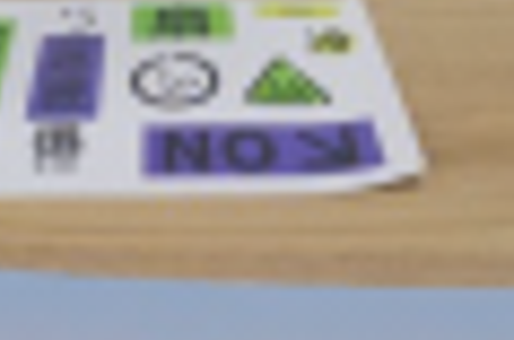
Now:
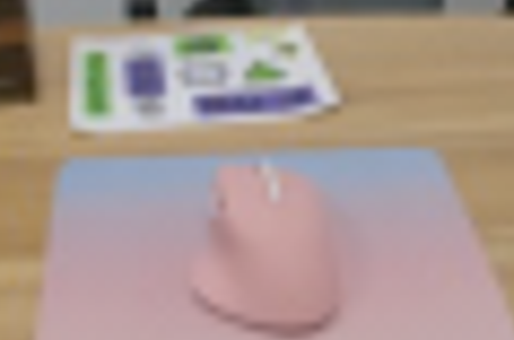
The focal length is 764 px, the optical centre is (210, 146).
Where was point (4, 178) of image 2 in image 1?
out of view
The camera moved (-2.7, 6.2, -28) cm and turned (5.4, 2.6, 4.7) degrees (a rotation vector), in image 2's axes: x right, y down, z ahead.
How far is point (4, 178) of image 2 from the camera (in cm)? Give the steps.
Same point in image 1: out of view, so can't triangulate
Depth ≈ 50.5 cm
